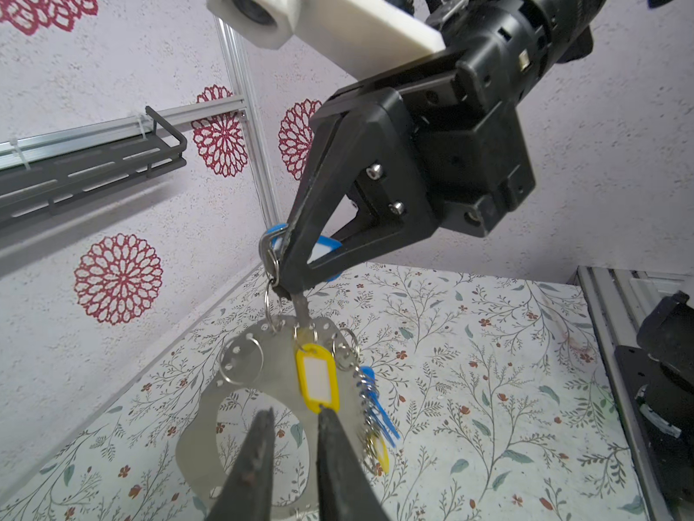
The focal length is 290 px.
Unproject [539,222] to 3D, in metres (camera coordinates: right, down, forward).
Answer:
(0.375, -0.071, 0.662)

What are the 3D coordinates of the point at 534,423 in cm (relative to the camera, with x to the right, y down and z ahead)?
(22.9, 19.2, 41.7)

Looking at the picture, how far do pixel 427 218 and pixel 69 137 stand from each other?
56.0 cm

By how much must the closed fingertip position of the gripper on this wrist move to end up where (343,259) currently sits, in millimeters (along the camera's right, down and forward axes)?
(15, -50, 53)

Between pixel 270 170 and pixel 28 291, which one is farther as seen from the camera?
pixel 270 170

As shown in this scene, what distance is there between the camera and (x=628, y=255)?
63.9cm

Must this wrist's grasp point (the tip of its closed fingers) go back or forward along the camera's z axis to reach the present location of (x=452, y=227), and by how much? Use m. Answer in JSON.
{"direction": "forward", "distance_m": 0.055}

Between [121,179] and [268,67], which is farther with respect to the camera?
[268,67]

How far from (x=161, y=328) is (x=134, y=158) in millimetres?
359

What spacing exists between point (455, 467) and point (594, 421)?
0.182m

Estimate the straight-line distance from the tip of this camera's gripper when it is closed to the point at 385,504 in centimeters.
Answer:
33.3

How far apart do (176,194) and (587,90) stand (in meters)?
0.781

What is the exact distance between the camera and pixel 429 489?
0.358 meters

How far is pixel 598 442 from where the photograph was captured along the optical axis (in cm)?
39.7

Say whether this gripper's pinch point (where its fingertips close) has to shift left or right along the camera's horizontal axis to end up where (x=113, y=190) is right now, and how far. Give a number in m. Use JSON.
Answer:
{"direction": "left", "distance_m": 0.354}

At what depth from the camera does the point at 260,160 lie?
0.806 metres

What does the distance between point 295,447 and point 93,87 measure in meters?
0.646

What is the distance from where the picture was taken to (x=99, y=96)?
1.471 feet

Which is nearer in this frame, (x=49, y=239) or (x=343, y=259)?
(x=343, y=259)

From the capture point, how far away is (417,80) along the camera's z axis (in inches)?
4.86

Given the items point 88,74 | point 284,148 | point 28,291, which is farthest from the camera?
point 284,148

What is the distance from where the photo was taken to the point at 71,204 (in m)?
0.356

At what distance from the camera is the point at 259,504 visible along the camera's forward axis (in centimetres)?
5.9

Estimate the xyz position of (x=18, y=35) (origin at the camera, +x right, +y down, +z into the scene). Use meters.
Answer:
(-0.481, -0.313, 0.344)

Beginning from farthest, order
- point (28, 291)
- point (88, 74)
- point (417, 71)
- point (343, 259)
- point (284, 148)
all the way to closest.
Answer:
point (284, 148)
point (88, 74)
point (28, 291)
point (343, 259)
point (417, 71)

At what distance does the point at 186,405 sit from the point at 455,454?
16.10 inches

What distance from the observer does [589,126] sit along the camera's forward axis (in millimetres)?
565
